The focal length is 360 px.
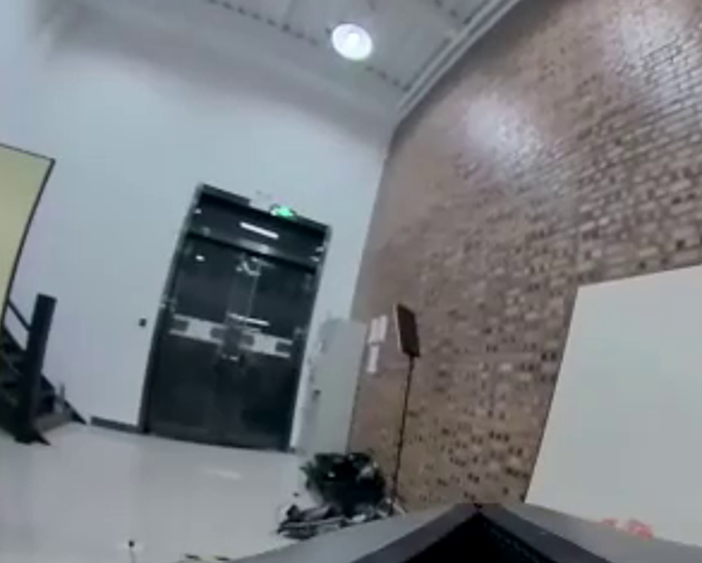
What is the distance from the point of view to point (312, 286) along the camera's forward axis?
5.425 metres

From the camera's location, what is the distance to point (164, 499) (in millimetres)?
2508

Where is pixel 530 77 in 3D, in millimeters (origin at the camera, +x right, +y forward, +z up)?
(1403, 2669, 1803)

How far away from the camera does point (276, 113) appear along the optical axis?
18.305ft

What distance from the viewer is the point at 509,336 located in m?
2.048

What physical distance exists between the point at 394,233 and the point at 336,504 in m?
3.148

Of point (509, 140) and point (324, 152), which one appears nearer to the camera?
point (509, 140)

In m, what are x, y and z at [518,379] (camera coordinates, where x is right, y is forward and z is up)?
(0.941, 1.863, -0.563)

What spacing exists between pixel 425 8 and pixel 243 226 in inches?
149.45

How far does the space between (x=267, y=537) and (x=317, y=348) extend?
9.160 feet

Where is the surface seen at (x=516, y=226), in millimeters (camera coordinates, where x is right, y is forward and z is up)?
(1099, 2295, 403)

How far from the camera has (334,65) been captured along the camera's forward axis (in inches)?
232.20

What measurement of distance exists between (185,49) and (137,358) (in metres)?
4.373

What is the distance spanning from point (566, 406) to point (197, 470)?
347.4 centimetres

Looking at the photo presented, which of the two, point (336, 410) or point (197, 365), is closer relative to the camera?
point (336, 410)

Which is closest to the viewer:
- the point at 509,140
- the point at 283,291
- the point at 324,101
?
the point at 509,140

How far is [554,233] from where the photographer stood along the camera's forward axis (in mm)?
1916

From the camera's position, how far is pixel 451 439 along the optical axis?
7.553ft

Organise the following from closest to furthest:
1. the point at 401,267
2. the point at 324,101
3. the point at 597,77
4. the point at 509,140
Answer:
the point at 597,77
the point at 509,140
the point at 401,267
the point at 324,101

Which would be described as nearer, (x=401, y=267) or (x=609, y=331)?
(x=609, y=331)

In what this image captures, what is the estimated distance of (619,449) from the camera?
0.969 m

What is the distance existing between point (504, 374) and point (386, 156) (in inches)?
193.93

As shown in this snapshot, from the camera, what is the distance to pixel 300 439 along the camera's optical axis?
4.528m
